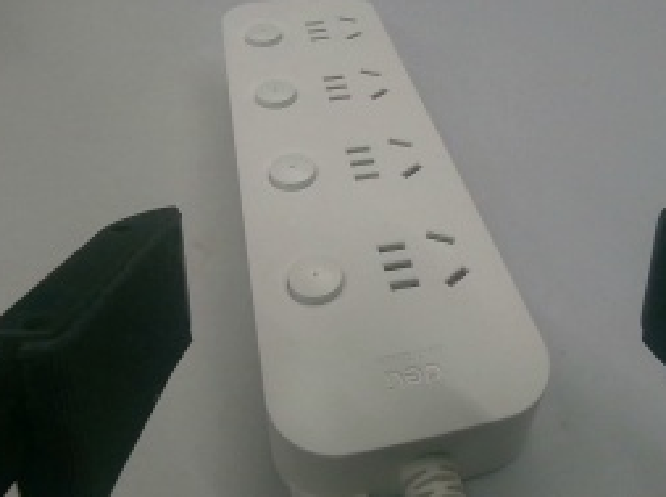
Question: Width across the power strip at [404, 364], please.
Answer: 2.6 inches.

